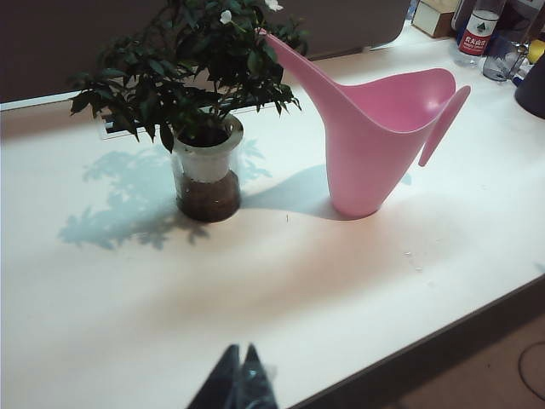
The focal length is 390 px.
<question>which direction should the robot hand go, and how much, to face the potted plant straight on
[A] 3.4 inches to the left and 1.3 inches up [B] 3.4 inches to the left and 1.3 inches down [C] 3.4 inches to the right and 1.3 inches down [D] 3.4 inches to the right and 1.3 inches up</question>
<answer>A</answer>
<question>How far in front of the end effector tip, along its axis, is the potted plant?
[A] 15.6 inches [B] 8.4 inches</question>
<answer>A</answer>
